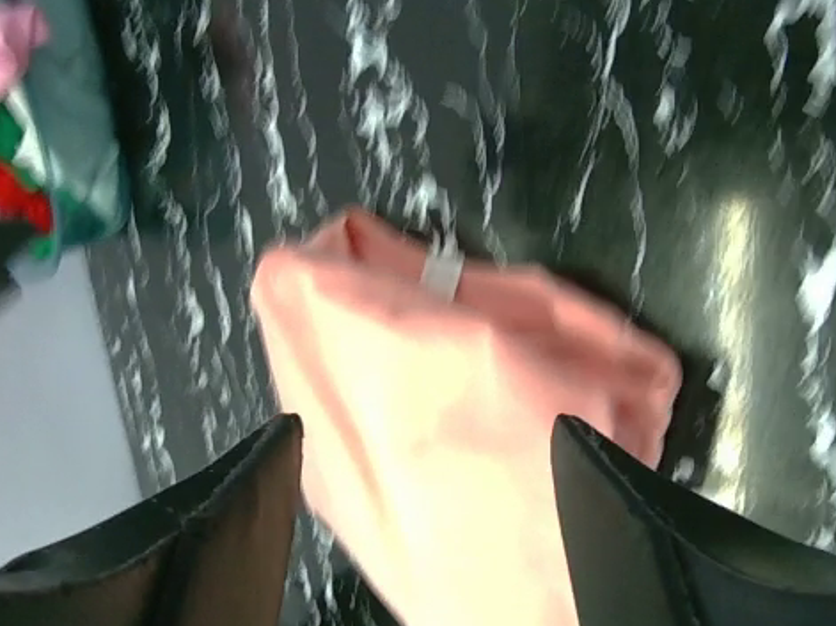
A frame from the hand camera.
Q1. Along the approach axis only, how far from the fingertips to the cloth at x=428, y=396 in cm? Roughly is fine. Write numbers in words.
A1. eleven centimetres

